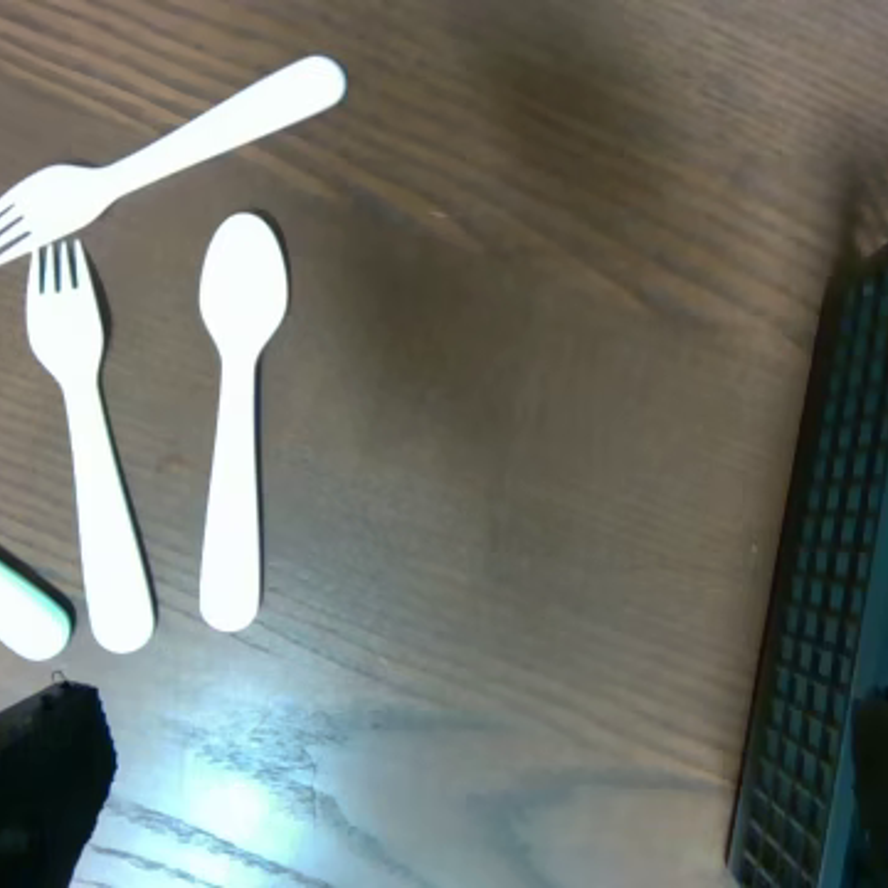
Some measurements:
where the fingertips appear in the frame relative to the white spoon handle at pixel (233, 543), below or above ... Below.
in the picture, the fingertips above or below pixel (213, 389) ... Below.
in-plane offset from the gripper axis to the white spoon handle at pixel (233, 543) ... Left 9 cm, then down 10 cm.
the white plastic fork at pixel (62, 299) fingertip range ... 28 cm.
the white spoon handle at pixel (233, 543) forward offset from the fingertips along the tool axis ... 19 cm.
